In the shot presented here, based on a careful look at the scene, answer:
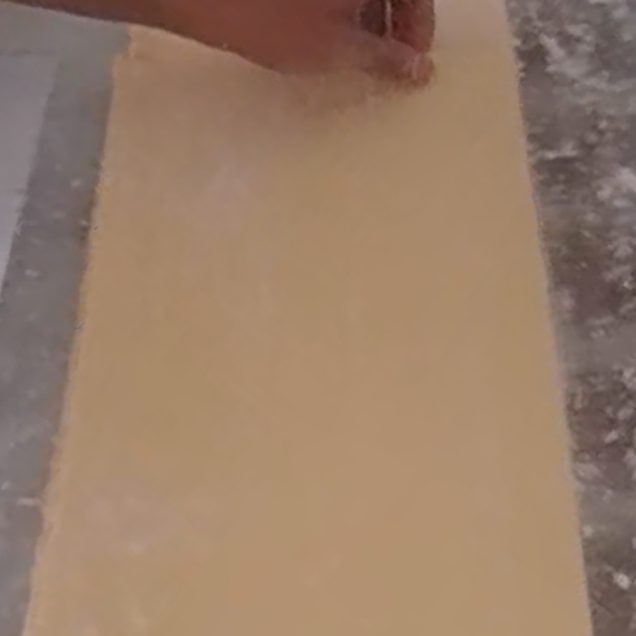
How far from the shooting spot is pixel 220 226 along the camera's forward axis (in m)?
0.530

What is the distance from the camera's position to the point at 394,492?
45.7 cm

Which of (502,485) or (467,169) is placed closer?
(502,485)

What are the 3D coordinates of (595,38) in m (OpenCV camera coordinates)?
(0.165, -0.166, 0.577)

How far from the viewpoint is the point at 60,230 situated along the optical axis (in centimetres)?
53.5

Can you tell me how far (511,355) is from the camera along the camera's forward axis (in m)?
0.485

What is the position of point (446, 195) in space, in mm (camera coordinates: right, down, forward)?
(69, -65, 532)

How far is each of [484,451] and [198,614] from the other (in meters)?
0.141

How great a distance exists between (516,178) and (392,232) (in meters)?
0.077

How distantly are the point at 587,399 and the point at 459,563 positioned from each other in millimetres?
98

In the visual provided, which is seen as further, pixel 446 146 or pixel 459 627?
pixel 446 146

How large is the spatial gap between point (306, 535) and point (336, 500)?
2.0 cm

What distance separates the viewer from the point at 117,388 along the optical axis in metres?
0.490

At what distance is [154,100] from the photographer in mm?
561

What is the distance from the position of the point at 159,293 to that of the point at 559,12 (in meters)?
0.296

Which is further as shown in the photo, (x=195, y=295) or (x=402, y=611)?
(x=195, y=295)

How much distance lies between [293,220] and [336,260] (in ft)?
0.111

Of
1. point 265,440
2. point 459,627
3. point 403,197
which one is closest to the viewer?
point 459,627

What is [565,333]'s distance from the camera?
0.489 metres

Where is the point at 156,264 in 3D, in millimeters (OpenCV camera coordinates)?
(-81, -28, 519)

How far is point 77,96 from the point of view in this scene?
582 millimetres

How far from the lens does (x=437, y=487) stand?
458 mm

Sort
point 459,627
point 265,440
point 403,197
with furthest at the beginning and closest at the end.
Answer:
point 403,197, point 265,440, point 459,627
